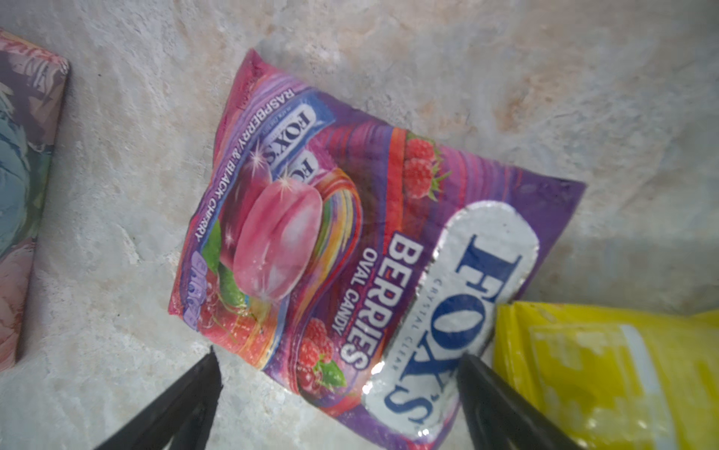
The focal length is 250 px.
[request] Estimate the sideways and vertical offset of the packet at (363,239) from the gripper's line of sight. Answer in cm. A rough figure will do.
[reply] right by 1 centimeter, then up by 4 centimeters
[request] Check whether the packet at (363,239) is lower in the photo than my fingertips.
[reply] no
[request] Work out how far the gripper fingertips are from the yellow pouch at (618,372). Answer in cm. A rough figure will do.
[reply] 9 centimeters
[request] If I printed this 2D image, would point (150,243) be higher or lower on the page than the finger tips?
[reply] higher
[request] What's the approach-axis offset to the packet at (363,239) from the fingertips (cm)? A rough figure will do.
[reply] 2 centimeters
